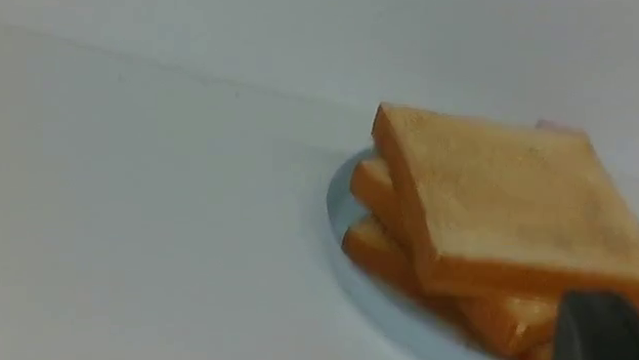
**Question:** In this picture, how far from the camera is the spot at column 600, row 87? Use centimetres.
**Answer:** I'd estimate 58.9 centimetres.

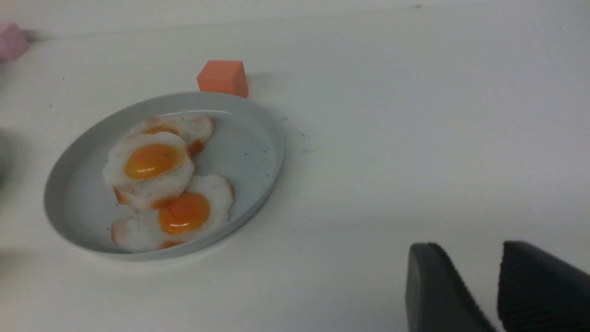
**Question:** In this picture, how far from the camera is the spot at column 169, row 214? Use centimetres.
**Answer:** I'd estimate 30.1 centimetres.

